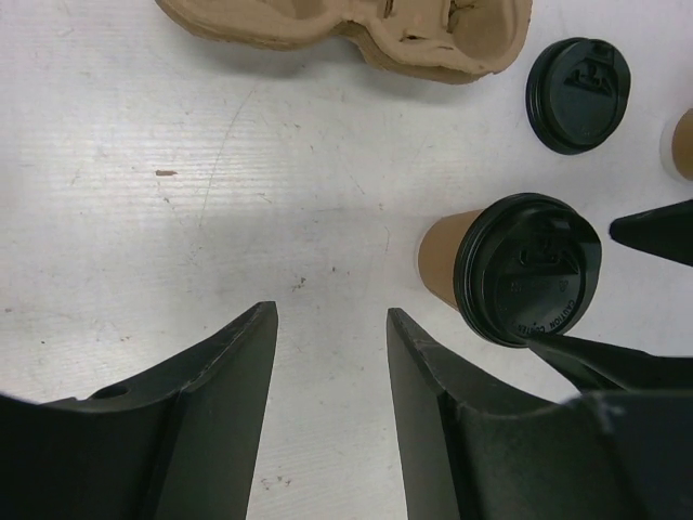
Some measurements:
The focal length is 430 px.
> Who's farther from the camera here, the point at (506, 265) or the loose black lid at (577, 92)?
the loose black lid at (577, 92)
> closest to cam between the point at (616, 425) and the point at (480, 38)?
the point at (616, 425)
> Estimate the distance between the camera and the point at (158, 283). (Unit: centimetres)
27.5 cm
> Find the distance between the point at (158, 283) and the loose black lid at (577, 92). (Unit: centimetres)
34.0 cm
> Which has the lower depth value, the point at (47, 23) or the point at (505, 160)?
the point at (47, 23)
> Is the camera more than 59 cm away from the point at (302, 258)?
no
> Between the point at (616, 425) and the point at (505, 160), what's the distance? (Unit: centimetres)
33.6 cm
